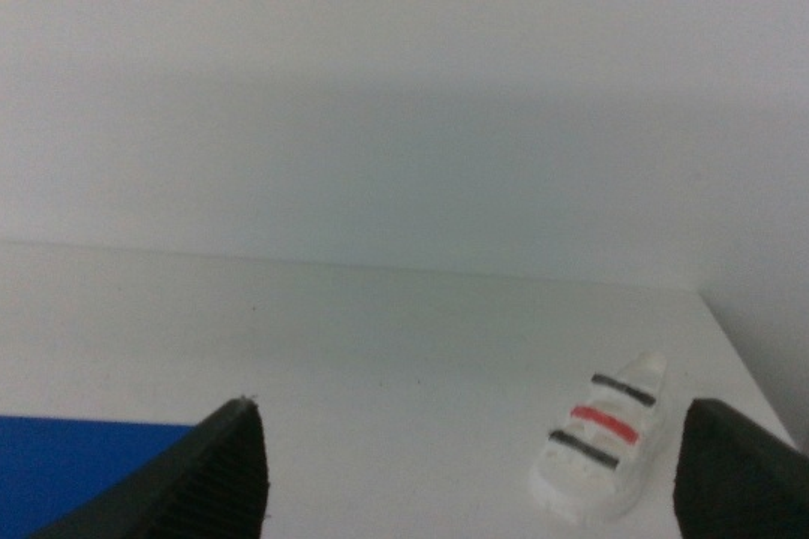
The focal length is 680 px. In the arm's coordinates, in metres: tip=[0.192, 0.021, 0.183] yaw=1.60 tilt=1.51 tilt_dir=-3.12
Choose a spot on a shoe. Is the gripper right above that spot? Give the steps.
Shoe: at (603, 440)
Spot straight below the gripper: below the image
Gap right in the image ≈ 0.101 m
Gap up in the image ≈ 0.220 m
Image right, in the arm's axes = (cos(yaw), sin(yaw)) = (cos(1.60), sin(1.60)) = (-0.029, 1.000)
Image up, in the arm's axes = (-sin(yaw), cos(yaw)) = (-1.000, -0.029)
Move = gap right × image right + gap up × image up = 0.101 × (-0.029, 1.000) + 0.220 × (-1.000, -0.029) = (-0.223, 0.095) m
Goal = tip + move = (0.192, 0.021) + (-0.223, 0.095) = (-0.031, 0.116) m
Length of the move = √((-0.223)² + 0.095²) = 0.242 m
Lined up (within 0.02 m)? 0.242 ≥ 0.02, so no
